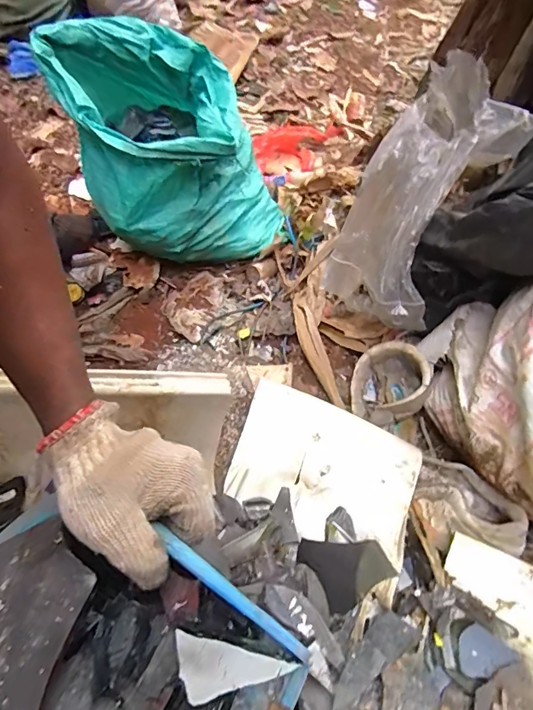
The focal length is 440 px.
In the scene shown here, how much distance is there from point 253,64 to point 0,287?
4.891 ft

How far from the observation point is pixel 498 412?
529mm

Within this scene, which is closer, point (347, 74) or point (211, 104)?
point (211, 104)

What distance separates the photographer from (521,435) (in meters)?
0.503

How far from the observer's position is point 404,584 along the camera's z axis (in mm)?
593

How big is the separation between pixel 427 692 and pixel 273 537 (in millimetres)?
235

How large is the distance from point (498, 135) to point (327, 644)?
666mm

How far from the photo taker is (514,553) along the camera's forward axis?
0.557 metres

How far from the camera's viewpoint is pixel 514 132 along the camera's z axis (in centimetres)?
55.6

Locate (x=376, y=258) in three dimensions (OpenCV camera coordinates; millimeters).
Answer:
(173, -153, 684)

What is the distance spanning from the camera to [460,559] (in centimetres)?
56.1

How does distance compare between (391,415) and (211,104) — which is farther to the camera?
(211,104)

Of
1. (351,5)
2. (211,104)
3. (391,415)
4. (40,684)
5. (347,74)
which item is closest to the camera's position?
(40,684)

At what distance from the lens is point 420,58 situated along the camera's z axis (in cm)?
153.3

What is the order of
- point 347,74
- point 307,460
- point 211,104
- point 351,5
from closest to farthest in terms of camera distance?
point 307,460, point 211,104, point 347,74, point 351,5

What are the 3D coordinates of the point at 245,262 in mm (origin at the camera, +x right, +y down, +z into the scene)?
(-44, -197, 926)

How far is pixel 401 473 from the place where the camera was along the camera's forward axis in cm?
60.3

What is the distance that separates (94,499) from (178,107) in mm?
919

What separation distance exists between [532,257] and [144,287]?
72.2 centimetres

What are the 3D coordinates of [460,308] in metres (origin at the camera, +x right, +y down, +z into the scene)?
(0.287, -0.069, 0.643)

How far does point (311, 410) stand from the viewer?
0.657 metres

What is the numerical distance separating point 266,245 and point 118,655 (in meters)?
0.769
